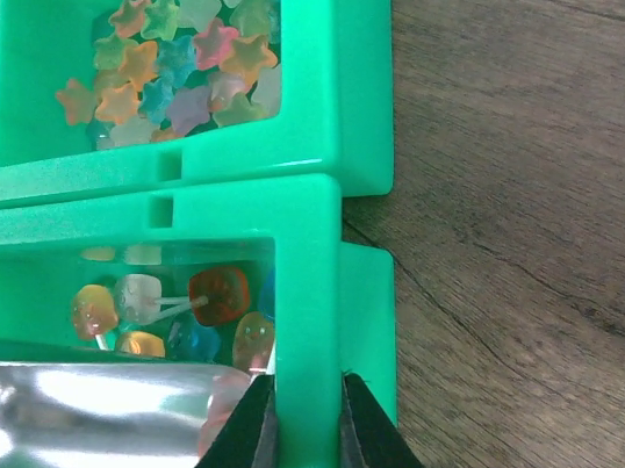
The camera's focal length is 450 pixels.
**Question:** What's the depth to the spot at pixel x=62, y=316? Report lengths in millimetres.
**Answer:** Approximately 187 mm

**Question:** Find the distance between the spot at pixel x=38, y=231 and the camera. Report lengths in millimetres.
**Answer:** Approximately 102 mm

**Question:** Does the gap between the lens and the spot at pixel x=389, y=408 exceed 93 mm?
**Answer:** Yes

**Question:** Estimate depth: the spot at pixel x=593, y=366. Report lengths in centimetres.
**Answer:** Approximately 12.2 cm

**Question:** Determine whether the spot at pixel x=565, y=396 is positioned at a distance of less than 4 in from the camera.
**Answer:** No

